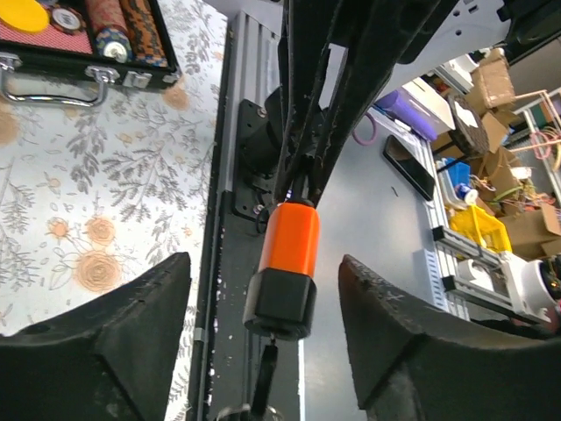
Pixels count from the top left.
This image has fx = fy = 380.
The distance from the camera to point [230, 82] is 594 mm.
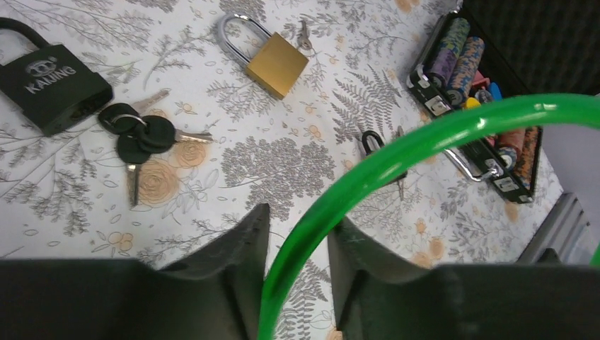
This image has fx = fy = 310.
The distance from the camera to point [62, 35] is 246 mm.
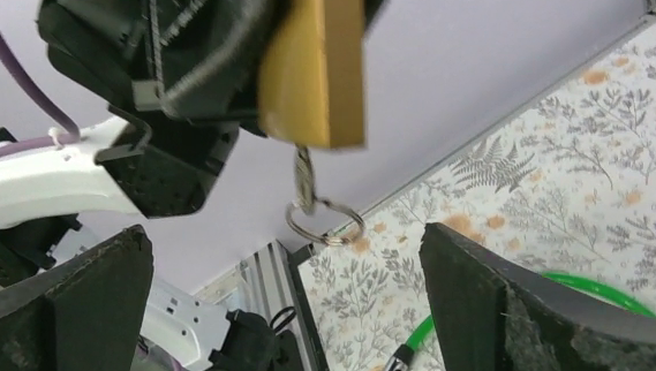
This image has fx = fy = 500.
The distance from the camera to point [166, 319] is 493 mm.
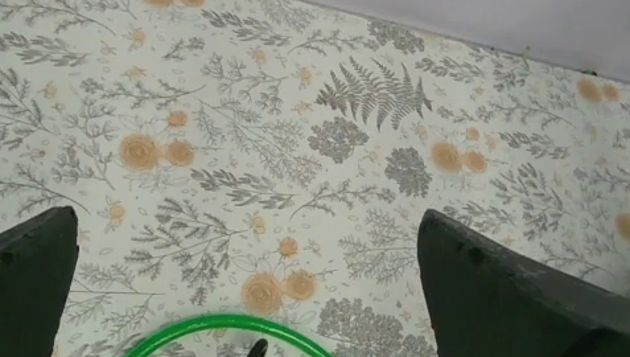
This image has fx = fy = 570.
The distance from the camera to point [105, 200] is 517 mm.
